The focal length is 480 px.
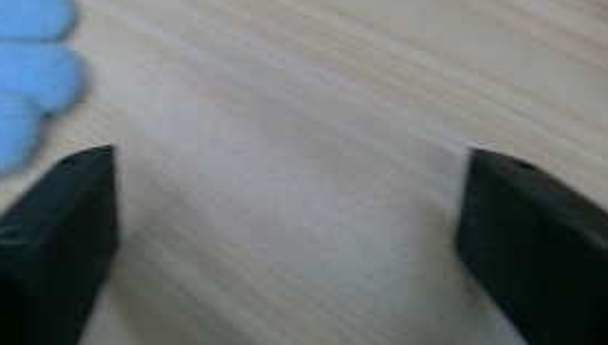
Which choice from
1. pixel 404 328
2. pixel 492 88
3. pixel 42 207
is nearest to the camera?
pixel 42 207

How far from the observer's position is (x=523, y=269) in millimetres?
76

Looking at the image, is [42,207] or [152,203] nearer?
[42,207]

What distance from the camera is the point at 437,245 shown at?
110mm

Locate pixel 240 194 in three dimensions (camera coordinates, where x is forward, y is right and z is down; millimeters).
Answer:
(110, -15, 5)

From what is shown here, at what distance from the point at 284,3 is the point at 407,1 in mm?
36

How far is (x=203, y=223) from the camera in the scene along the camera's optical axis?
0.348ft

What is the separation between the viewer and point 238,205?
0.109m

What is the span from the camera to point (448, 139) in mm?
122

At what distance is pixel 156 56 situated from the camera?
0.406ft

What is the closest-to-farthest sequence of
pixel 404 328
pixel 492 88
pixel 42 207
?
pixel 42 207
pixel 404 328
pixel 492 88

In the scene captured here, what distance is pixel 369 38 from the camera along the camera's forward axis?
0.133m

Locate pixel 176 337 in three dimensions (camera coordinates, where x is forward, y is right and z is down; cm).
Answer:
(9.6, -2.6, 3.3)

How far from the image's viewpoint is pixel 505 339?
0.103m

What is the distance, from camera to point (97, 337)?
0.307ft

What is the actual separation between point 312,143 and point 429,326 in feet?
0.153

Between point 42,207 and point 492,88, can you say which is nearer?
point 42,207

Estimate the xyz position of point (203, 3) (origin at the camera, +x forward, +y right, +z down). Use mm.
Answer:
(133, -29, -49)

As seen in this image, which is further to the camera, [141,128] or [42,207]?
[141,128]

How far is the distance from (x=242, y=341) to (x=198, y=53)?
0.073m

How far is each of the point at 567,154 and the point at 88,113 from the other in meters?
0.118

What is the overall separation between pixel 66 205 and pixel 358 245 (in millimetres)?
64

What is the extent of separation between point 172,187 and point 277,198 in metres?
0.025
